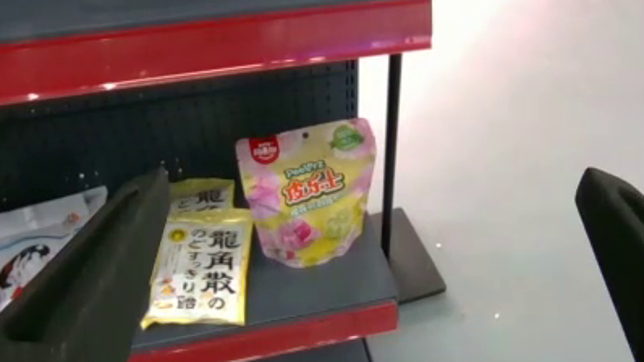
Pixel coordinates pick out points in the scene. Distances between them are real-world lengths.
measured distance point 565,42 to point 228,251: 208.8cm.
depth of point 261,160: 65.8cm.
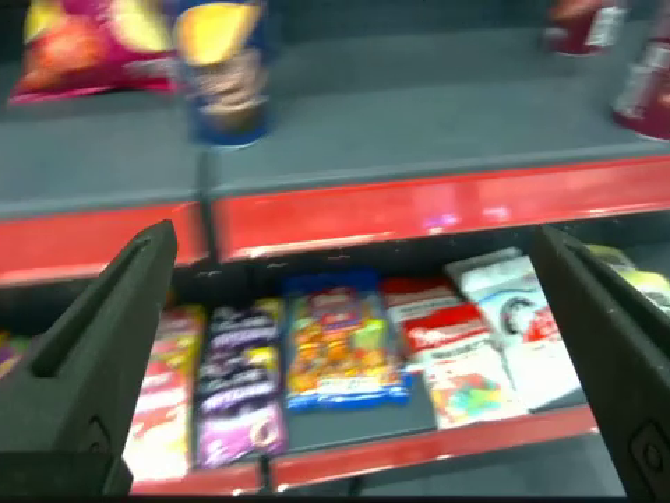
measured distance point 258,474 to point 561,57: 59.6cm.
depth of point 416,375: 66.5cm.
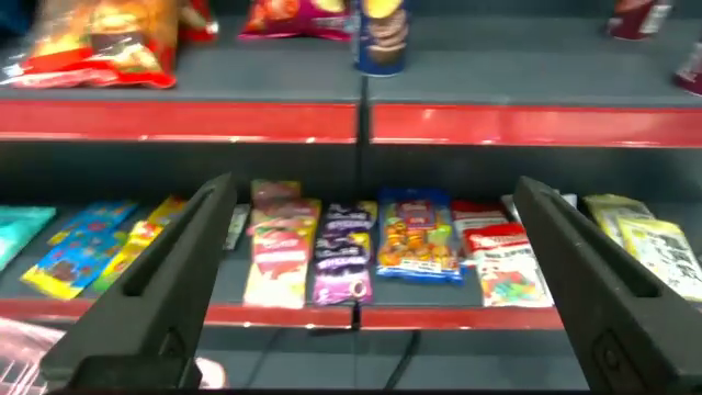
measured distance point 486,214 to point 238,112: 59.6cm.
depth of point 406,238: 72.6cm.
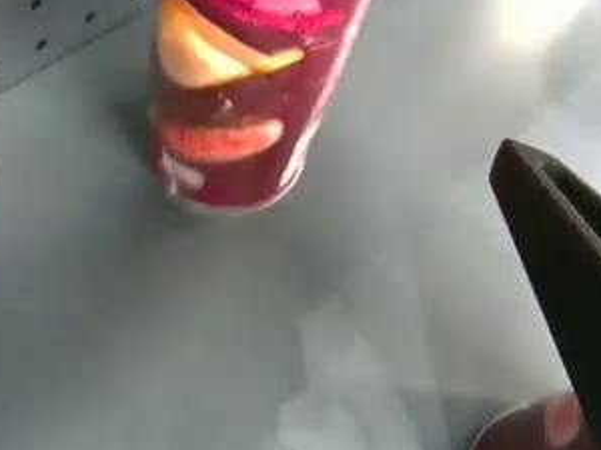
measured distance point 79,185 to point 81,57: 6.7cm.
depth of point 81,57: 28.8cm.
